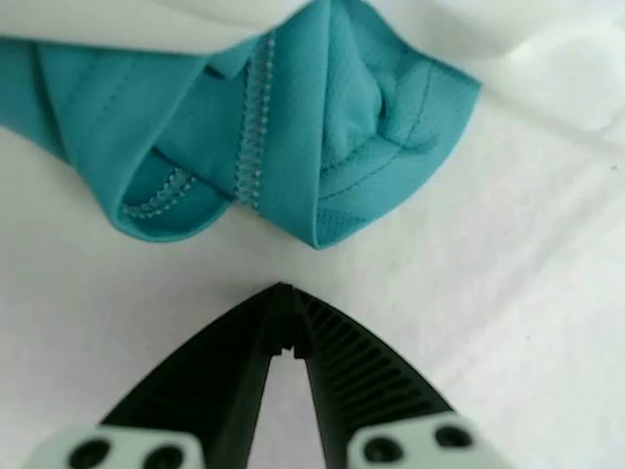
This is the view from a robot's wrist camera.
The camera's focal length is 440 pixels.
(1) For this image, determine the depth of the crumpled teal shirt at [293, 127].
Solution: 9.5 cm
(2) For this image, determine the depth of the spot at pixel [230, 83].
Solution: 9.7 cm
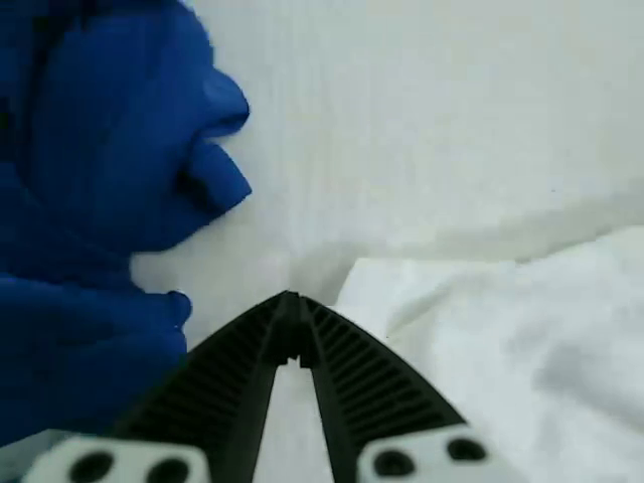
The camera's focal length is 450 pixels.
(3) For this image, determine the depth of the spot at pixel [278, 259].
Solution: 16.4 cm
(4) For this image, determine the depth of the crumpled blue shirt at [92, 182].
Solution: 13.7 cm
